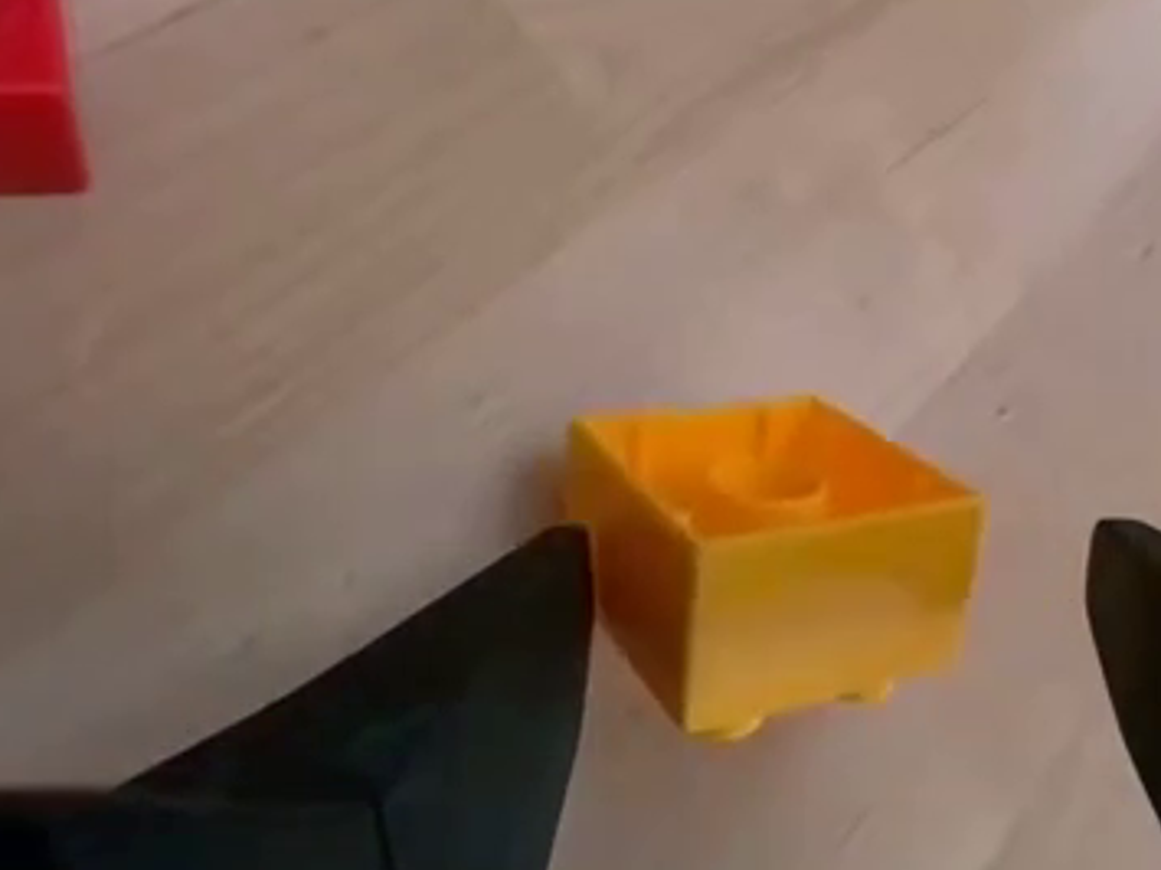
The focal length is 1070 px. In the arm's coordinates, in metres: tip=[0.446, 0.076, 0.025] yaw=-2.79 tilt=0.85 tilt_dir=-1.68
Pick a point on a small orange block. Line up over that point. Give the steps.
Small orange block: pixel (783, 534)
Where the gripper would land: (817, 581)
Gap right in the image ≈ -0.009 m
Gap up in the image ≈ 0.002 m
Image right, in the arm's axes = (cos(yaw), sin(yaw)) = (cos(-2.79), sin(-2.79)) = (-0.939, -0.344)
Image up, in the arm's axes = (-sin(yaw), cos(yaw)) = (0.344, -0.939)
Move = gap right × image right + gap up × image up = -0.009 × (-0.939, -0.344) + 0.002 × (0.344, -0.939) = (0.009, 0.001) m
Goal = tip + move = (0.446, 0.076) + (0.009, 0.001) = (0.455, 0.077) m
Distance to move = √(0.009² + 0.001²) = 0.009 m
Lined up to begin with (within 0.02 m)? 0.009 < 0.02, so yes
